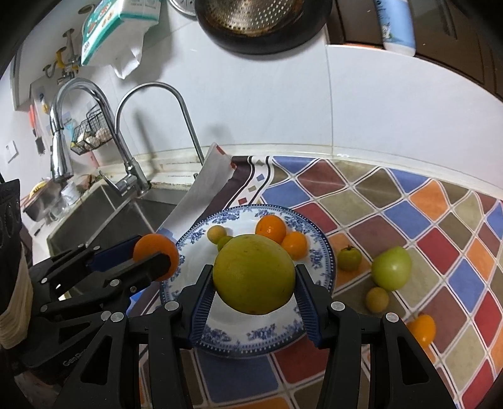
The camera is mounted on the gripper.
**Question:** If I poke the big green fruit at 392,266 on its left side, will it slide toward the centre of the photo?
**Answer:** no

**Question:** If a spotlight sweeping sideways lit the small green fruit at 350,256 first and then the big yellow-green fruit at 254,271, which way was it moving, right or left?
**Answer:** left

**Question:** If someone who confuses left with right were asked to point at the object on the left here, which would they point at, the big green fruit at 392,266 or the big yellow-green fruit at 254,271?
**Answer:** the big green fruit

**Question:** If pixel size alone were used to judge real size, would that method underestimate or overestimate the small yellow fruit at 378,299 relative to the big yellow-green fruit at 254,271?
**Answer:** underestimate

